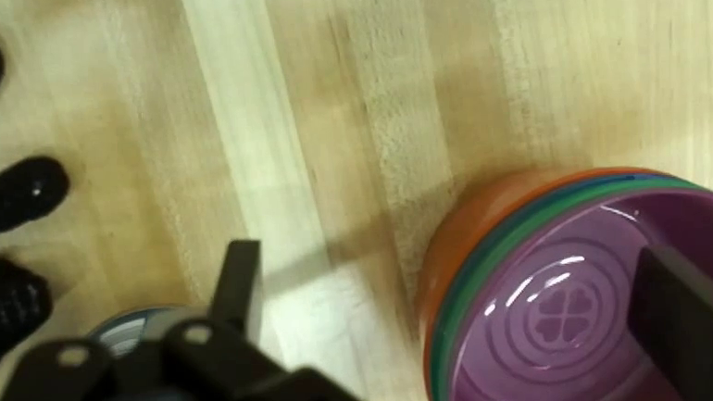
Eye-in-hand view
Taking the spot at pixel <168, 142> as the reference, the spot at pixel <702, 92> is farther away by 3.6 centimeters.
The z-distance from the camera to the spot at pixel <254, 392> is 9.1 centimeters.
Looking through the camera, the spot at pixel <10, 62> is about 21.7 centimeters away.
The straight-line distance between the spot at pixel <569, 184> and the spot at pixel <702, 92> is 9.7 centimeters.
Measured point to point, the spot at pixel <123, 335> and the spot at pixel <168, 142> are 7.0 centimeters apart.
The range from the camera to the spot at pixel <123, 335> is 23.6 centimeters.
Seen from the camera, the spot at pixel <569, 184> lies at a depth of 21.1 centimeters.
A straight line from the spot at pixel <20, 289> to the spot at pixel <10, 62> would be 7.4 centimeters long.
